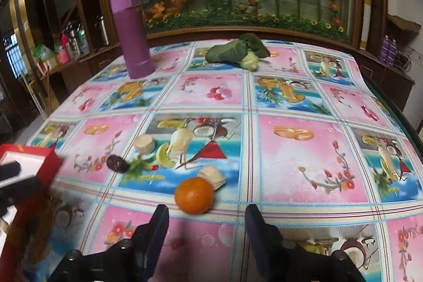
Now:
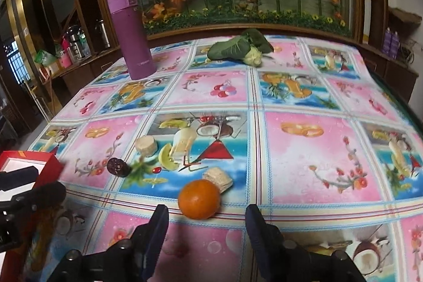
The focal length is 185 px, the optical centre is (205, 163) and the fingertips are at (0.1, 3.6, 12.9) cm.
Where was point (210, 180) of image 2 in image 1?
[205, 178]
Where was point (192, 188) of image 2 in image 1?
[188, 185]
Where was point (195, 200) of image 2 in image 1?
[191, 196]
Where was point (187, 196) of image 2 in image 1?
[183, 192]
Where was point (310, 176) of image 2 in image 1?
[299, 177]
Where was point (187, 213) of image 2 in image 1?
[183, 208]
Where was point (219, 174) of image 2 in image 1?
[213, 173]
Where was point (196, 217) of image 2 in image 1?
[191, 212]
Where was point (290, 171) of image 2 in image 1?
[280, 172]
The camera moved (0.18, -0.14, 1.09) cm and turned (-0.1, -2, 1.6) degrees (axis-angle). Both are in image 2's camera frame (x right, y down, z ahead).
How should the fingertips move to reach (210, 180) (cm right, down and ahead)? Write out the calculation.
Same point in image 1: (205, 178)
Lens distortion: small
Corrected for the turn = (205, 178) rotated by (0.1, 2, -1.6) degrees = (212, 178)
Shift in x = 212 - 210 = 2 px, too small to triangulate
Depth: about 14.3 cm
Right of the camera = (x - centre x) * depth / focal length = (210 - 205) * 14.3 / 185 = 0.4 cm
Down from the camera = (y - centre y) * depth / focal length = (180 - 163) * 14.3 / 185 = 1.3 cm
From the fingertips = (right, down, depth) - fingertips = (0.4, 1.3, 14.3) - (0.1, 3.6, 12.9) = (0.3, -2.3, 1.4) cm
If I closed now, would that point be between the fingertips? no
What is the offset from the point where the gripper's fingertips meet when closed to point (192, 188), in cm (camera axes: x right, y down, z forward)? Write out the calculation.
Same point in image 1: (188, 185)
Lens distortion: small
Corrected for the turn = (188, 185) rotated by (0.1, 2, -1.6) degrees = (195, 185)
Shift in x = 195 - 192 = 3 px, too small to triangulate
Depth: about 13.1 cm
Right of the camera = (x - centre x) * depth / focal length = (192 - 205) * 13.1 / 185 = -0.9 cm
Down from the camera = (y - centre y) * depth / focal length = (188 - 163) * 13.1 / 185 = 1.8 cm
From the fingertips = (right, down, depth) - fingertips = (-0.9, 1.8, 13.1) - (0.1, 3.6, 12.9) = (-1.0, -1.8, 0.2) cm
If I closed now, would that point be between the fingertips? maybe
